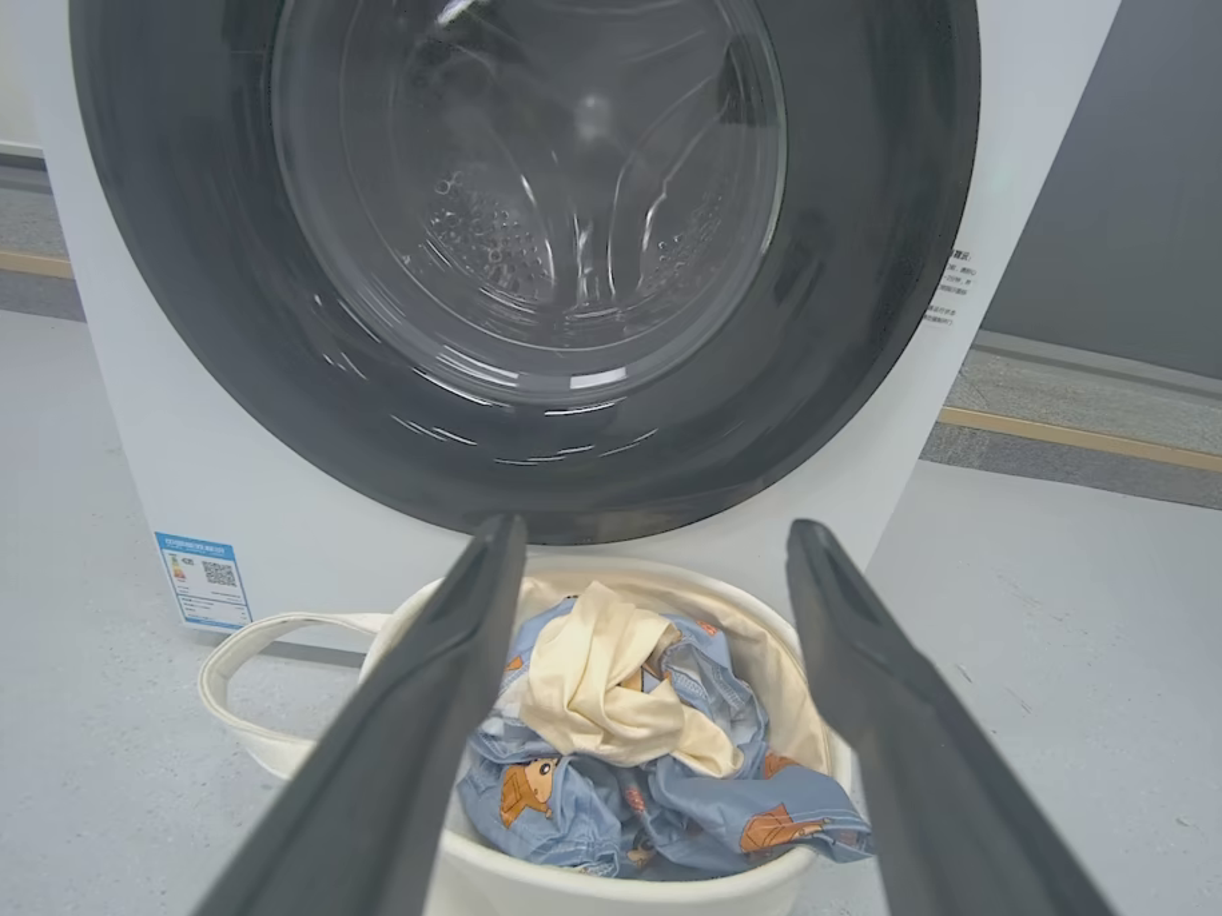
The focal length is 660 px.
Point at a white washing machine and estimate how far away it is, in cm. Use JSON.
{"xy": [528, 255], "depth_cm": 43.2}
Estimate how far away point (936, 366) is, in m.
0.44
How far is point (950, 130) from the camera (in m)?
0.33
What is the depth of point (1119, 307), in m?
1.36
